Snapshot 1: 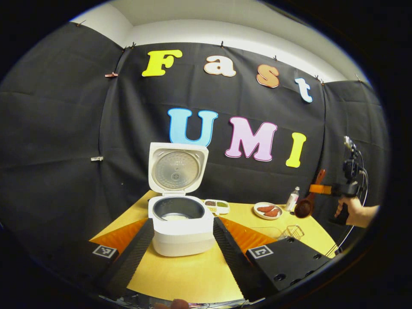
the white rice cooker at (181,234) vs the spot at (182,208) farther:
the spot at (182,208)
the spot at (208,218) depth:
434 millimeters
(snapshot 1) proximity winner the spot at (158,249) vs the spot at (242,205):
the spot at (158,249)
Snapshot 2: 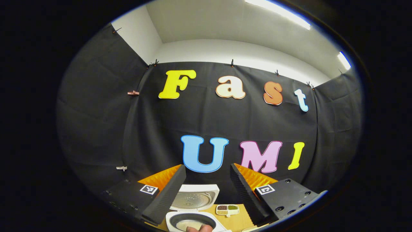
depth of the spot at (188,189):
278 millimeters
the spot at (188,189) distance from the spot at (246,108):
698 millimeters
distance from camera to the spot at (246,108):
743 millimeters
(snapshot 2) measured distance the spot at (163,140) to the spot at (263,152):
753 millimeters
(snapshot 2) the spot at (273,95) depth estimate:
750 millimeters
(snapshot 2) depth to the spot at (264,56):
937 millimeters
